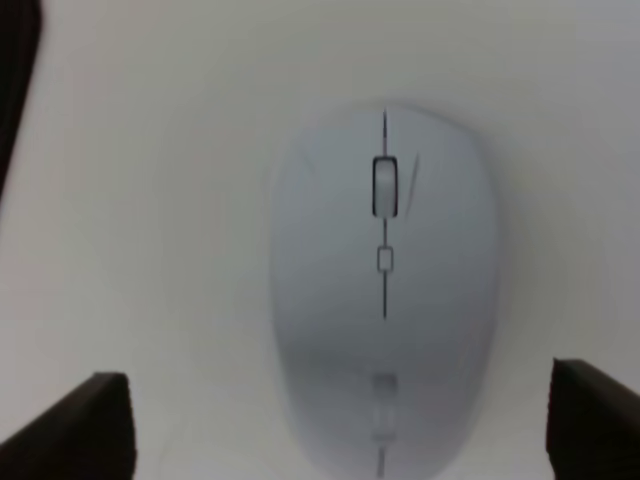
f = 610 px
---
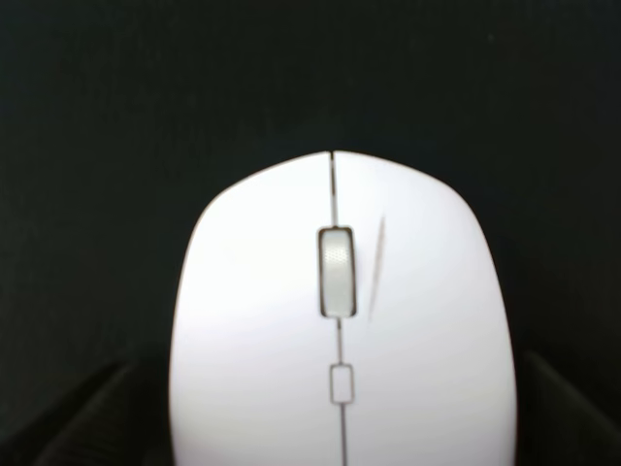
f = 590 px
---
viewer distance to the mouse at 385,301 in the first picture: 16.9 cm.
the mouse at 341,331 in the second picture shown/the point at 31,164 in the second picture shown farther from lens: The point at 31,164 in the second picture shown.
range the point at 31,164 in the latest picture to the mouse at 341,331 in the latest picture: 7.8 cm.
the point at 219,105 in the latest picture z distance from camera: 12.8 cm.
